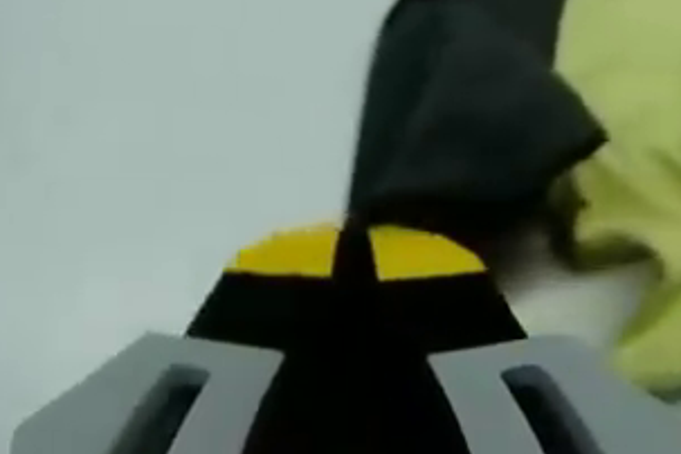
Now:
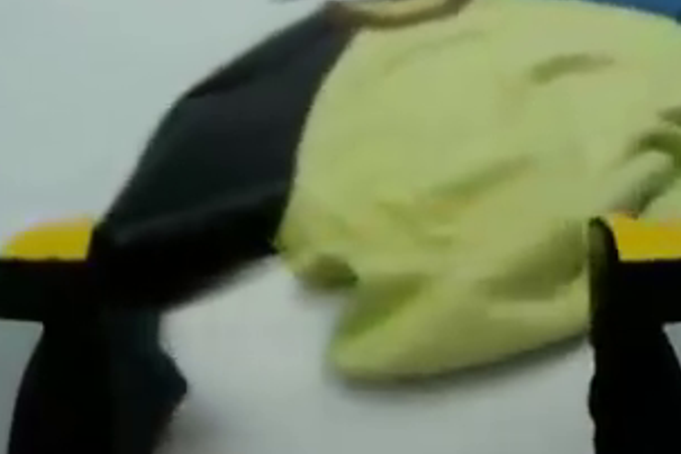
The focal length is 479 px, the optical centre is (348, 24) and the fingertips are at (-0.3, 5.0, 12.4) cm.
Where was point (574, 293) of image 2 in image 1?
out of view
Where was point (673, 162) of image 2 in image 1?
out of view
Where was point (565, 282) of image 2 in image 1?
out of view
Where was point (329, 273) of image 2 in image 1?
[612, 243]
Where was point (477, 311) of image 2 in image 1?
out of view
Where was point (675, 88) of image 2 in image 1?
out of view
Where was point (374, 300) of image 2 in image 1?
[670, 289]
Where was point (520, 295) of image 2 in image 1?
out of view
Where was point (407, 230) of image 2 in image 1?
out of view
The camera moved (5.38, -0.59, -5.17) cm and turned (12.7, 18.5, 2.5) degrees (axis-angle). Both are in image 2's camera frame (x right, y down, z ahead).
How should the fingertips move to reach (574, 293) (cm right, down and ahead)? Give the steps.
In image 1: out of view, so can't triangulate
Depth by eye: about 15.8 cm
Right of the camera: about 9.3 cm
Down from the camera: about 11.0 cm
From the fingertips = (right, down, depth) - fingertips = (9.3, 11.0, 15.8) - (-0.3, 5.0, 12.4) = (9.6, 6.0, 3.4) cm
Would the fingertips close on that exact spot? no
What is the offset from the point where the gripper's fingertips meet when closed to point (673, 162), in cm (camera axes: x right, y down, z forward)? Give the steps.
In image 1: out of view, so can't triangulate
Depth by eye: about 19.8 cm
Right of the camera: about 16.8 cm
Down from the camera: about 7.2 cm
From the fingertips = (right, down, depth) - fingertips = (16.8, 7.2, 19.8) - (-0.3, 5.0, 12.4) = (17.1, 2.2, 7.4) cm
Would the fingertips close on that exact spot? no
